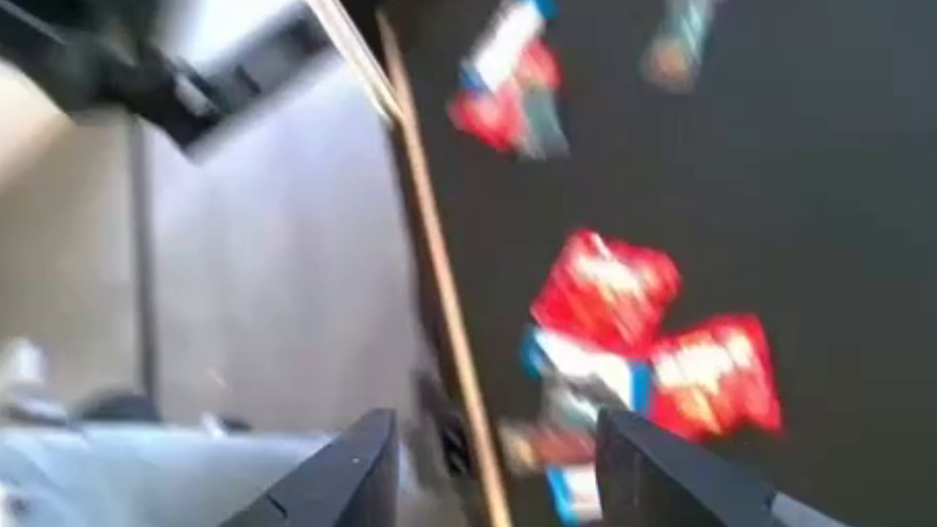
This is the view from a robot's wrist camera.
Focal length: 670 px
State whether the red packet @ (x=716, y=395) appears left or right of the gripper.
right
10 cm forward along the gripper axis — would that still leave it short of the red packet @ (x=716, y=395)? True or false?
True
